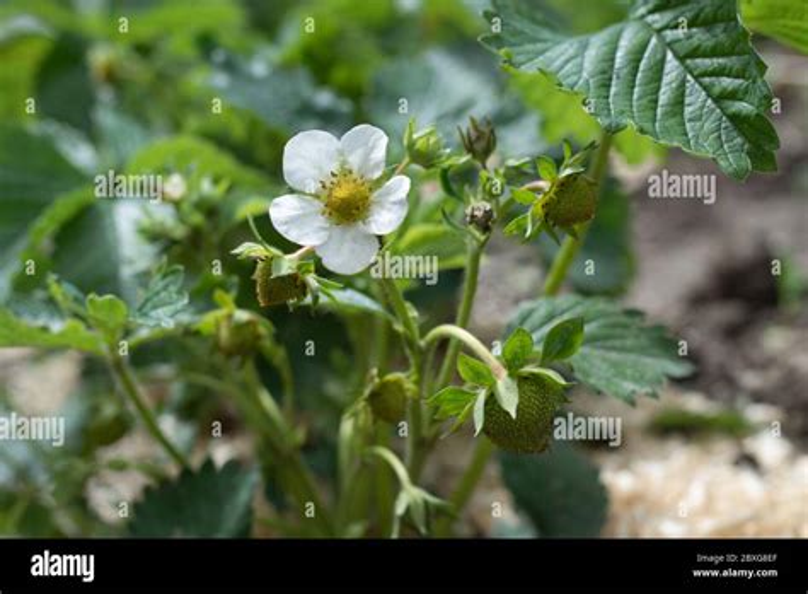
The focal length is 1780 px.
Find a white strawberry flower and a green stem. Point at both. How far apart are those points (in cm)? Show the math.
White strawberry flower: at (340, 197), depth ≈ 30.9 cm
Green stem: at (549, 289), depth ≈ 36.6 cm
Gap in the image plane ≈ 4.4 cm
Depth gap = 36.6 - 30.9 = 5.7 cm
Straight-line distance = √(gap in the image plane² + depth gap²) = √(4.4² + 5.7²) = 7.2 cm
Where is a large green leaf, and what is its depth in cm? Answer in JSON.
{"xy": [609, 345], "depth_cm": 34.2}
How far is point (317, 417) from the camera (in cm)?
42.4
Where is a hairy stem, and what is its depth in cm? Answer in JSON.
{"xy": [415, 371], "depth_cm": 32.7}
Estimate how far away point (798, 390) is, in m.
0.465
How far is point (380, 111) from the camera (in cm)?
43.7
